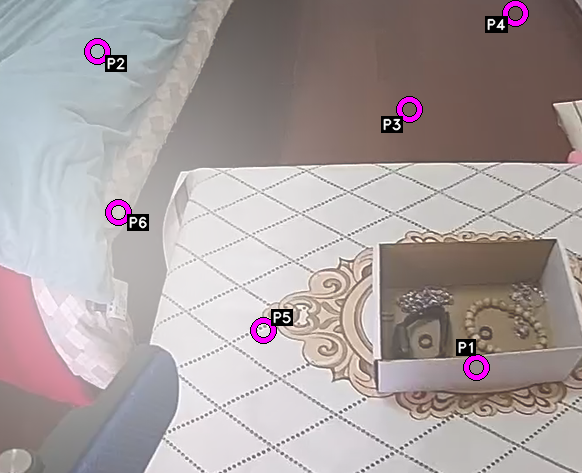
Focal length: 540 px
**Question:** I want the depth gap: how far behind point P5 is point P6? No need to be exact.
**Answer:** 7in more distance.

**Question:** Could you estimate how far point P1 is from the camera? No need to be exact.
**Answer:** Roughly 16in from the viewpoint.

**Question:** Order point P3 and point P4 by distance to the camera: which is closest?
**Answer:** Point P3 is nearer the lens.

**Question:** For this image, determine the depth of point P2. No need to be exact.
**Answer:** I'd estimate 26in.

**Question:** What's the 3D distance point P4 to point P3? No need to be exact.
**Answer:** Straight line: 28in.

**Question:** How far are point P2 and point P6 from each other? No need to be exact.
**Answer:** Just about 9in.

